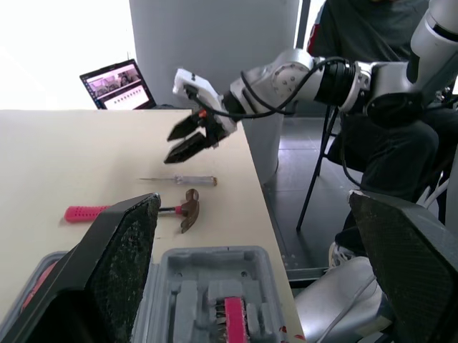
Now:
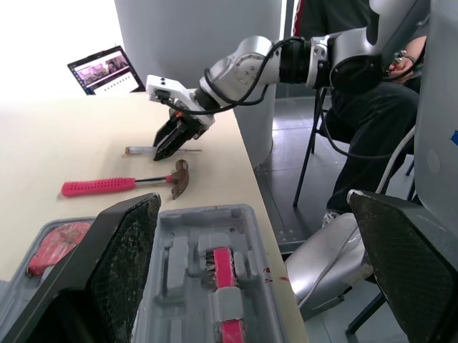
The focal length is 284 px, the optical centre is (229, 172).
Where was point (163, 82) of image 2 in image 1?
moved
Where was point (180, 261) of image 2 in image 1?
[188, 311]
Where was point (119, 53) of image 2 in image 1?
[131, 66]
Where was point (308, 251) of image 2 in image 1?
[318, 294]
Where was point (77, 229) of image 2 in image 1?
hidden
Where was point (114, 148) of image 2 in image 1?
[121, 170]
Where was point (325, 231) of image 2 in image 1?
[338, 272]
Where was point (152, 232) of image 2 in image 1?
on the gripper
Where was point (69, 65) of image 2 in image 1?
[81, 76]
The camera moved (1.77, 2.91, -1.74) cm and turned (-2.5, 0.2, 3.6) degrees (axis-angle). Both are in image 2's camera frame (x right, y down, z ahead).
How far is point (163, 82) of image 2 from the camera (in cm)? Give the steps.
Match in image 1: it moved, so can't triangulate
Depth: about 38.3 cm
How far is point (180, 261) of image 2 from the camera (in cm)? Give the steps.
Match in image 1: (188, 311)
Lens distortion: small
With the camera's turn undone = (188, 311) rotated by (2.5, -0.2, -3.6) degrees = (196, 298)
Disparity in y = 298 - 261 = 37 px
Pixels from centre = 298 - 172 = 126 px
Depth = (focal length * move down - pixels from centre * move ahead) / disparity = (284 * 2.91 - 126 * (-1.74)) / 37 = (826.44 - (-219.24)) / 37 = 1045.68 / 37 = 28.3 cm
